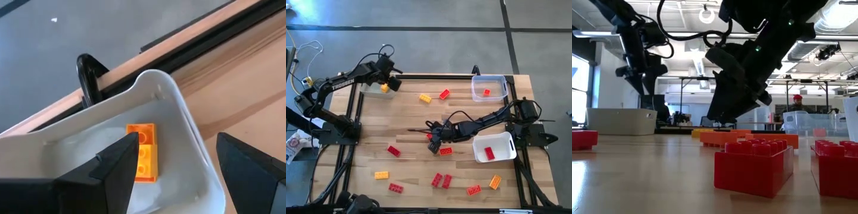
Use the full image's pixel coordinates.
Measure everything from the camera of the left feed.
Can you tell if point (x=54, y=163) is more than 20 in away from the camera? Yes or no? No
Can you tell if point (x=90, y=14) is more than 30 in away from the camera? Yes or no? Yes
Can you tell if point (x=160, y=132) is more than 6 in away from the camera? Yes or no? Yes
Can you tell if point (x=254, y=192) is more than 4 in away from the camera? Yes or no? No
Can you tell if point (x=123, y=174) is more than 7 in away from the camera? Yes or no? No
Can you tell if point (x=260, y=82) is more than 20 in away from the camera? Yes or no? No
